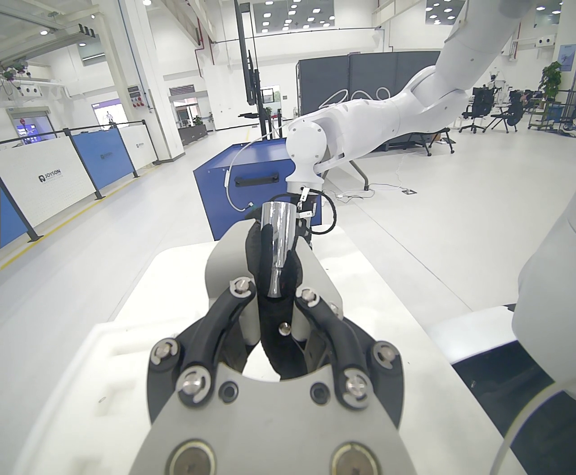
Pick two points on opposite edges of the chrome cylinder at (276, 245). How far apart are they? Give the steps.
Actual size: about 5.5 cm
Opposite edges: (273, 297), (280, 201)
Apparent size = sqrt((280 - 273)^2 + (297 - 201)^2) = 96 px
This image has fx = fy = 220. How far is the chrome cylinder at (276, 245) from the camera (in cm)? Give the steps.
Depth = focal length * actual size / apparent size = 220 * 5.5 / 96 = 12.6 cm
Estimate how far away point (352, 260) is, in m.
0.539
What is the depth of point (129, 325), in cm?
39.6
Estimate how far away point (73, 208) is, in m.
3.407
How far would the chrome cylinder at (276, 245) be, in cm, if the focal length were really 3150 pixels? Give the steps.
Depth = focal length * actual size / apparent size = 3150 * 5.5 / 96 = 180.5 cm
